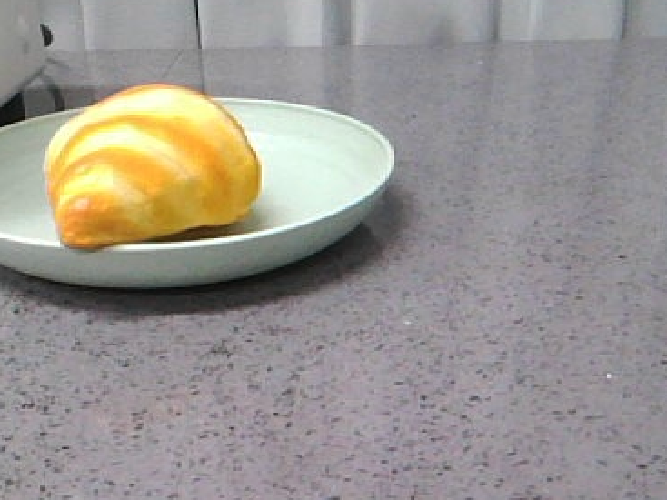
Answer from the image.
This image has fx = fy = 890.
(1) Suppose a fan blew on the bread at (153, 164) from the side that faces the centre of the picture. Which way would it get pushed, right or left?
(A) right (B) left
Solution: B
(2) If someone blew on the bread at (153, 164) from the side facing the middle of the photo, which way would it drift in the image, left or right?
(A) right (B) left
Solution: B
